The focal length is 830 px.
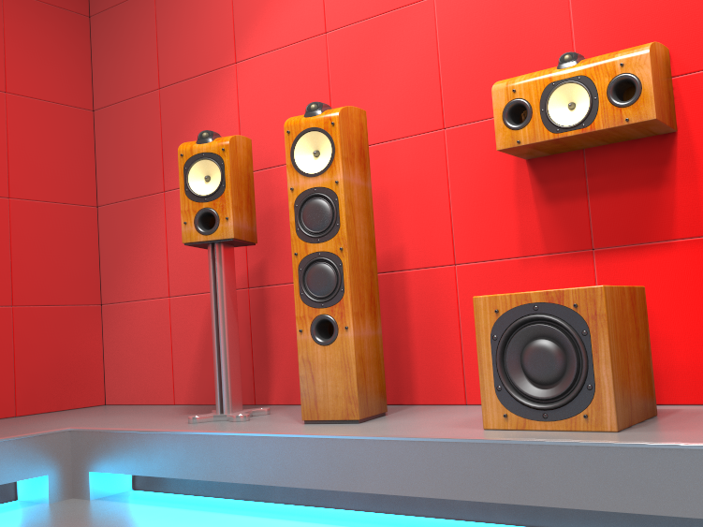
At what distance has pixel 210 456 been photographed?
2587 millimetres

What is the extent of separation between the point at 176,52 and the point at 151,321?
4.19 feet

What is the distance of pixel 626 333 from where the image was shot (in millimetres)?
2184

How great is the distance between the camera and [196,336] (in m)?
3.75

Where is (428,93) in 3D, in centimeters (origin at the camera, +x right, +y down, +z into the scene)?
(28, -63, 309)

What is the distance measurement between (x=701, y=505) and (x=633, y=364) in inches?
19.5

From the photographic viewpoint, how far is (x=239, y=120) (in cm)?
363

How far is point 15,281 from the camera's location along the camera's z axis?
3.76 m

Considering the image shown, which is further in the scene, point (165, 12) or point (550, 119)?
point (165, 12)

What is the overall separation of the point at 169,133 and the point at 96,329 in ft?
3.46

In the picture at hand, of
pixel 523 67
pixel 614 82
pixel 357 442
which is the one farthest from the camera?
pixel 523 67

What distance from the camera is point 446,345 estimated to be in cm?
302

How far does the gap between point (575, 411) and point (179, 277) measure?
221 cm

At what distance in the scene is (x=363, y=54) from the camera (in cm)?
326

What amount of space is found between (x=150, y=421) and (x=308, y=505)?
0.79 metres

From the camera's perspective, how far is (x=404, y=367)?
3113mm

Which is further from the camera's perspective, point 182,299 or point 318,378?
point 182,299

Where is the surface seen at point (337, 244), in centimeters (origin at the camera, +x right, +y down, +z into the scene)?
(-5, -6, 264)

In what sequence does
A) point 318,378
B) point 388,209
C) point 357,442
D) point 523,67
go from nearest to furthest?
point 357,442 → point 318,378 → point 523,67 → point 388,209

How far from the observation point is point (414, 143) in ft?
10.2

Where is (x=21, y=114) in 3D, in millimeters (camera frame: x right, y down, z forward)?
(-1561, -705, 3872)

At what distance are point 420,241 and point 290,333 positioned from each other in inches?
28.2

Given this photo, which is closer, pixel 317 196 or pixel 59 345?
pixel 317 196
